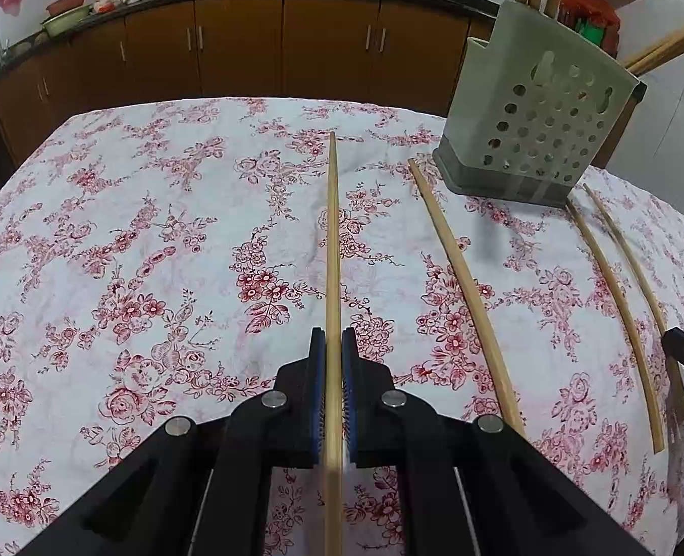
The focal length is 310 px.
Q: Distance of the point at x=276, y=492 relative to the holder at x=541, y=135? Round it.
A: 25 centimeters
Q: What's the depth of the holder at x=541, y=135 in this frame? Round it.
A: 17 centimeters
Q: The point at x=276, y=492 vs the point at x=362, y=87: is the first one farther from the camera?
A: nope
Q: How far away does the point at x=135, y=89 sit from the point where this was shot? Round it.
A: 104 centimeters
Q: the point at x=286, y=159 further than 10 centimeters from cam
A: yep
